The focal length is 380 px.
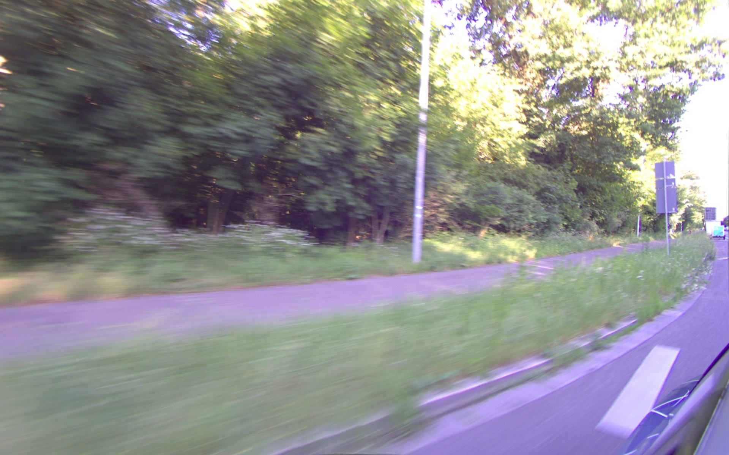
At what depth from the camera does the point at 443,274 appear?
907 cm

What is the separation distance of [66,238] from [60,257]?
4.96 feet

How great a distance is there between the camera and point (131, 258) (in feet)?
21.8

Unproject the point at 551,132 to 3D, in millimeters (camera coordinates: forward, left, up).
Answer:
(21290, -10868, 4926)

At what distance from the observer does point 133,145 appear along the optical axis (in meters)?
7.09

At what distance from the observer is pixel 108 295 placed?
5.67m

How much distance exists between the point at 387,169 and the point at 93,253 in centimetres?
702

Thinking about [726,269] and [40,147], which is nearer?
[40,147]

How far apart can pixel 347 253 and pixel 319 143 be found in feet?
8.93

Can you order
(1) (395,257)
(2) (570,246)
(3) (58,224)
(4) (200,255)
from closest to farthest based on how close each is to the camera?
(3) (58,224) < (4) (200,255) < (1) (395,257) < (2) (570,246)

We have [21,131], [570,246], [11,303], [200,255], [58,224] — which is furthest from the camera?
[570,246]

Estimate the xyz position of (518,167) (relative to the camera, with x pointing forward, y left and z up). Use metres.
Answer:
(19.96, -8.43, 2.84)

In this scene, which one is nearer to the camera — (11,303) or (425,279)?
(11,303)

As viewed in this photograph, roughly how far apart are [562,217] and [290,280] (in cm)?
1807

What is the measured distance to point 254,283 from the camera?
7.03 m

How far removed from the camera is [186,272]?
7.07 meters

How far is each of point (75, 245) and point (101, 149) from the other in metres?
1.73

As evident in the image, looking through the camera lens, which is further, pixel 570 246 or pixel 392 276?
pixel 570 246

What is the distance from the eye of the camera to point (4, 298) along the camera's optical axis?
16.7ft

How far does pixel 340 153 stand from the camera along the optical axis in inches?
353

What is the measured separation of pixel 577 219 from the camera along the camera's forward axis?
883 inches

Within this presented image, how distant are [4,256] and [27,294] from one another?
97.8 inches

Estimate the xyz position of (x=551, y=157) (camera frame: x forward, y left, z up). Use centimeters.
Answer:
(2419, -1234, 406)
